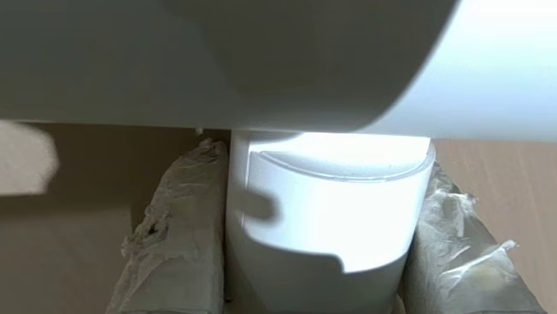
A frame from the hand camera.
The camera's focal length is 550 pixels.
Answer this for the image: point (35, 197) closer to the camera than point (355, 269)? Write 1 for yes and 0 for no.
0
depth from camera for point (473, 287)
Answer in a sentence.
Along the camera's viewing axis, point (473, 287) is 9.1cm out.
Let me know the depth of point (278, 230). Answer in a sentence.
Point (278, 230) sits 9.6cm from the camera.
Is the camera more than 4.7cm away from point (273, 268)? Write 1 for yes and 0 for no.
1
